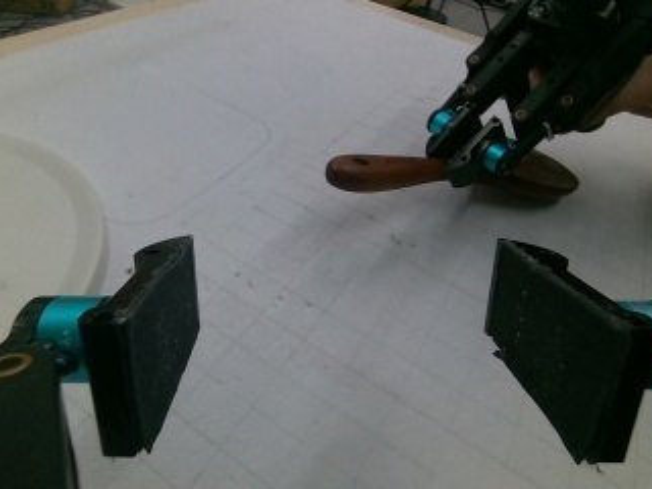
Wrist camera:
The real width of the brown handle at pixel (357, 172) is roughly 1.8 cm.
The estimated depth of the brown wooden spoon at pixel (540, 178) from the camera is 29.6 cm.
Going straight from the brown wooden spoon at pixel (540, 178) to the brown handle at pixel (357, 172) covers 15.9 cm.
